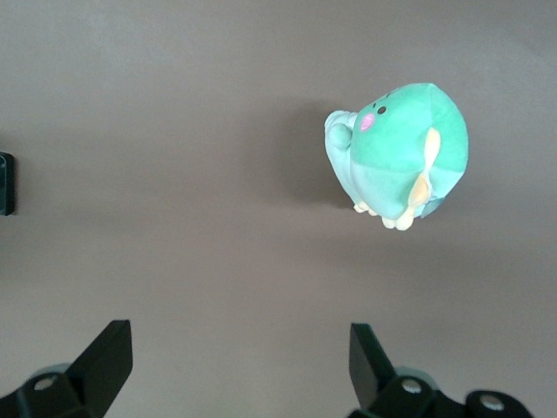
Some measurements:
What movement along the gripper's own three axes takes its tips to the green plush toy located at (x=397, y=151)? Round it.
Right 5 inches, up 3 inches and forward 6 inches
